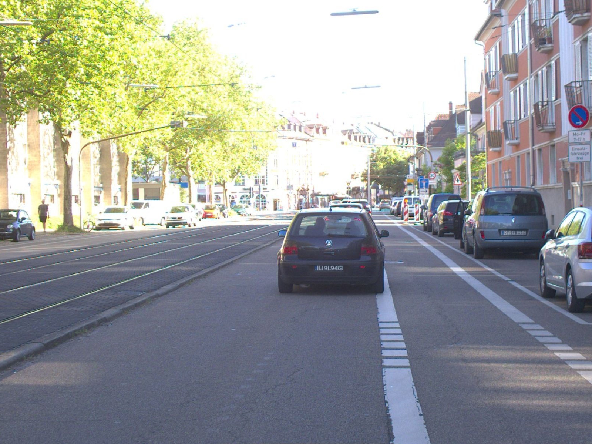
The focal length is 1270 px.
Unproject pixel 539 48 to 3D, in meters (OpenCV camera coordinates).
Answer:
(10.49, -7.42, 54.57)

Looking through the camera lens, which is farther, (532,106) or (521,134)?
(521,134)

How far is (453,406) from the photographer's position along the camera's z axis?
9.41 meters

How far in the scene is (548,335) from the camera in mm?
14418

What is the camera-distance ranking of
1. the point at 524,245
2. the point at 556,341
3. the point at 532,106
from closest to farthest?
the point at 556,341 → the point at 524,245 → the point at 532,106

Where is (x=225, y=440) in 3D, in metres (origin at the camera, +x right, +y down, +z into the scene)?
(-0.45, 1.40, 8.17)

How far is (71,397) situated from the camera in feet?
32.7

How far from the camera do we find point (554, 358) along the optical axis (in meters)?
12.3

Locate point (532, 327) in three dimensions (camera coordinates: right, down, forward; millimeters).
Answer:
(2844, 1259, 15244)

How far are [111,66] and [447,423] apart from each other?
46387 mm

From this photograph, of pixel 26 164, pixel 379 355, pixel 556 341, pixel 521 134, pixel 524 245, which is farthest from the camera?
pixel 26 164

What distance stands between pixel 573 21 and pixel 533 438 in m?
39.9

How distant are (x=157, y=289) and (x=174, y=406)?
35.6 feet

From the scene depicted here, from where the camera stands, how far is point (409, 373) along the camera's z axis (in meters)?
11.2

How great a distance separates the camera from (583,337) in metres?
14.3

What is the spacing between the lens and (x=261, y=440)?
26.5 feet

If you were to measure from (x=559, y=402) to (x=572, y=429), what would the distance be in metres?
1.11

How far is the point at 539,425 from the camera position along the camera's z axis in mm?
8680

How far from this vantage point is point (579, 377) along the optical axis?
11013 millimetres

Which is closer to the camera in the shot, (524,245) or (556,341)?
(556,341)

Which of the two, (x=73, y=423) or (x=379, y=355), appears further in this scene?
(x=379, y=355)

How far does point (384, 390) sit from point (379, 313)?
6.83 m

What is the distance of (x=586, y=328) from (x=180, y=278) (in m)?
9.62
